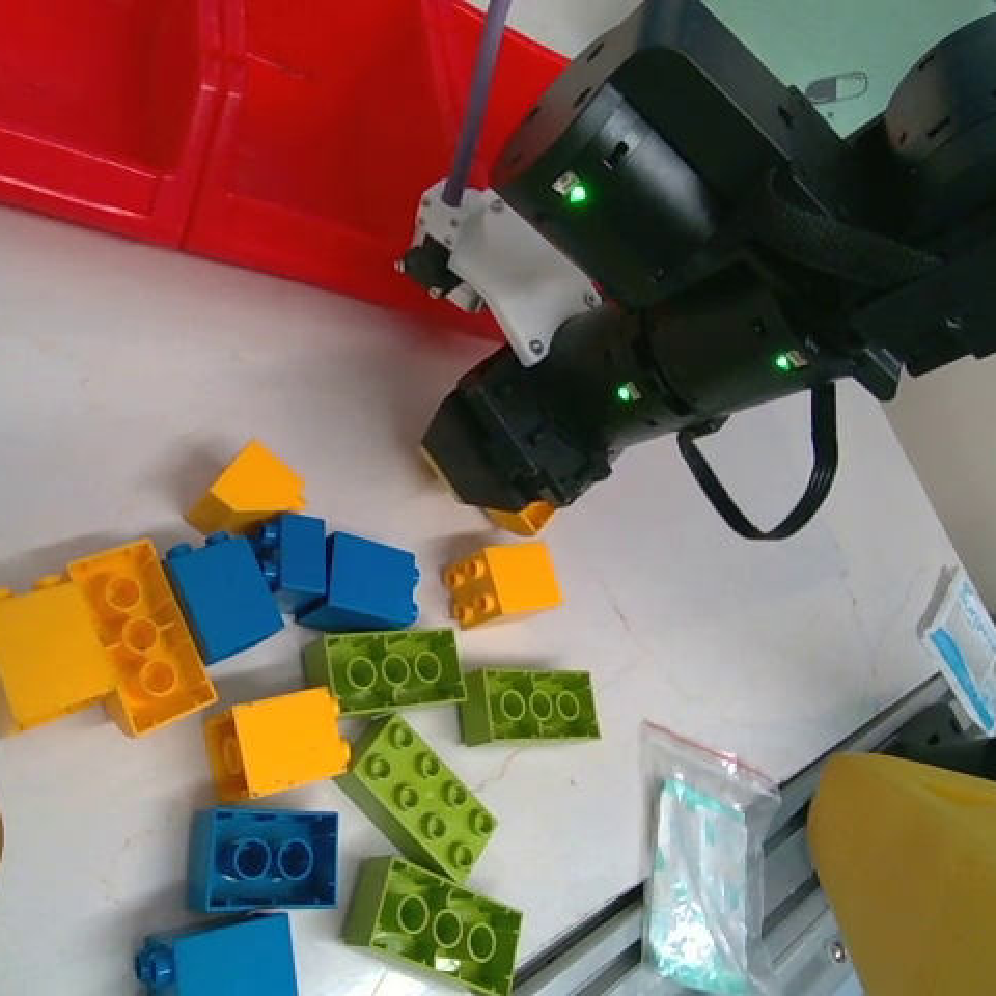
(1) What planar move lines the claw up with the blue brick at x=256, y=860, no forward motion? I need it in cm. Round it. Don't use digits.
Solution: Five centimetres left, sixteen centimetres down
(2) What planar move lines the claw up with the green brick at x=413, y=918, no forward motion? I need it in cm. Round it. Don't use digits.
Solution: One centimetre right, twenty centimetres down
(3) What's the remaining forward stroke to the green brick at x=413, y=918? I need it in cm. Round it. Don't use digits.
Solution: Thirteen centimetres
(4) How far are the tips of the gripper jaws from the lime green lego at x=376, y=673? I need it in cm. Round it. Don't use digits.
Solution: Twenty-four centimetres
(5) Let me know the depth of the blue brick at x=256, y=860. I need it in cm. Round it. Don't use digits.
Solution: Twenty-eight centimetres
